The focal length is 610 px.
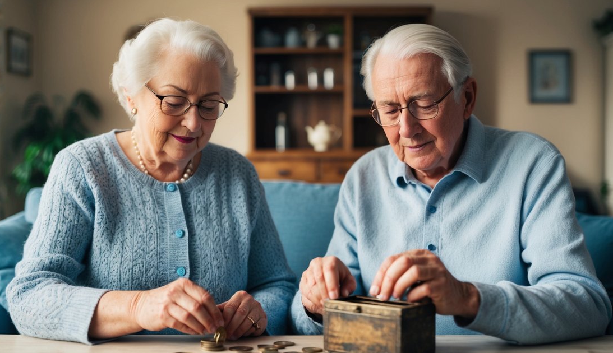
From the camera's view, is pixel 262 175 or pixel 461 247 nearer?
pixel 461 247

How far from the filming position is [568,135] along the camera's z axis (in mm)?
6045

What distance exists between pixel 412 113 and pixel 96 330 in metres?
0.82

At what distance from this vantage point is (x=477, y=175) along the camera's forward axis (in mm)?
1452

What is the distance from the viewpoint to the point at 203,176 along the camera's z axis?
5.16ft

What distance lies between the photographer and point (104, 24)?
5.86m

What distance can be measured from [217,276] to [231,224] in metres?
0.14

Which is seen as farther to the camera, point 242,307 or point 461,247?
point 461,247

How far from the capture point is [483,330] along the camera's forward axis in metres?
1.08

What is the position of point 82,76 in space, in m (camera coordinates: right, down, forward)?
(-2.20, -0.98, 5.87)

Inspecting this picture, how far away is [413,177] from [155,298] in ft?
2.39

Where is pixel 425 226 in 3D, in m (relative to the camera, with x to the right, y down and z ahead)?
(0.29, 0.12, 1.47)

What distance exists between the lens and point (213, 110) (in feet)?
4.91

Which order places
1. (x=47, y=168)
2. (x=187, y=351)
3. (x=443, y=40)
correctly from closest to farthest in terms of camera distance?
(x=187, y=351), (x=443, y=40), (x=47, y=168)

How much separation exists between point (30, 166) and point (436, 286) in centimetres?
462

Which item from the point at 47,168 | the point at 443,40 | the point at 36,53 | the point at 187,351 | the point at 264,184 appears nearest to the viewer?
the point at 187,351

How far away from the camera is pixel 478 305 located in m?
1.07

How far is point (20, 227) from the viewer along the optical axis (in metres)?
2.10

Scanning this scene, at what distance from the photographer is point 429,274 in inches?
40.1

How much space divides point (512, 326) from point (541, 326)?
6 centimetres

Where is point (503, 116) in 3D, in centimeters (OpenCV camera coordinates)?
(192, -59, 601)

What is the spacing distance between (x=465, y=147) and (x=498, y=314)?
518 millimetres

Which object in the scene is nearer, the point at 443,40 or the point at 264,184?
the point at 443,40
